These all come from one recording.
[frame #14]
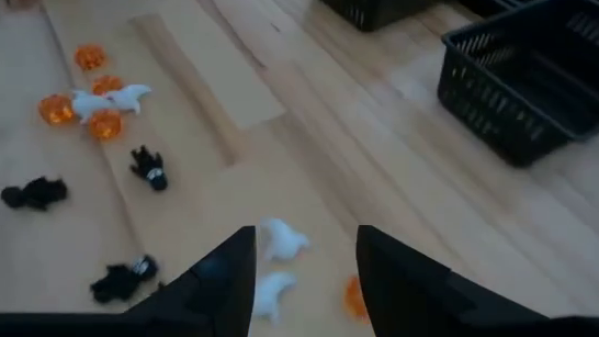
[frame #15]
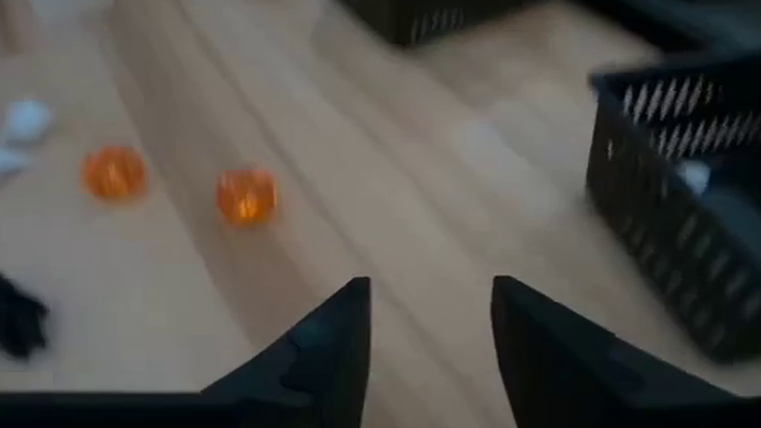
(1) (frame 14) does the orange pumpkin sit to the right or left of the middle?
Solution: Left.
